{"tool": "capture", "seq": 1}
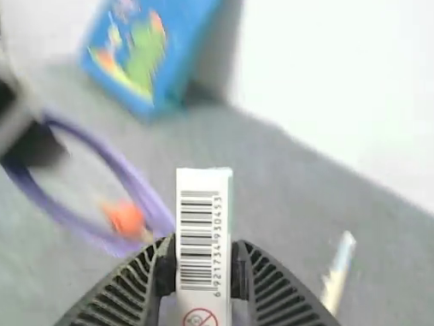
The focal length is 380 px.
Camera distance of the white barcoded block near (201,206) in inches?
4.8
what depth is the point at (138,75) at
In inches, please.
22.5
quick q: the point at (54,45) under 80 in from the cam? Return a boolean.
True
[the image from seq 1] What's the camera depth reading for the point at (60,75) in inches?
24.8
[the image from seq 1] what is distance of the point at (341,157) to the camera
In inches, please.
21.2
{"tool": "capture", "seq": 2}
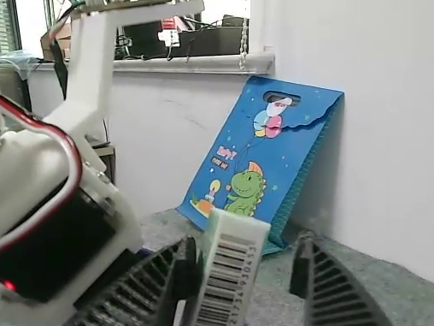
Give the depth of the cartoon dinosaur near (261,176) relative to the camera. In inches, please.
21.9
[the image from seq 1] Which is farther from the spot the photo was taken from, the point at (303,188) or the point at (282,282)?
point at (303,188)
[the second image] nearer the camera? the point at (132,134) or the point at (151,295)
point at (151,295)
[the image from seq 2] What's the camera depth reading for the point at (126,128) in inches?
44.5
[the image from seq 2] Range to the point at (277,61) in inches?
24.5
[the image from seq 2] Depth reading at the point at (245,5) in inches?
26.1
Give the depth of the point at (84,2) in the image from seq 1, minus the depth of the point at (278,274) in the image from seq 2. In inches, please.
12.7
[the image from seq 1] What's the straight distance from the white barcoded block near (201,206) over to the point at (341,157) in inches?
17.9
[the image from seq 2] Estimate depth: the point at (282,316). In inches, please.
16.0
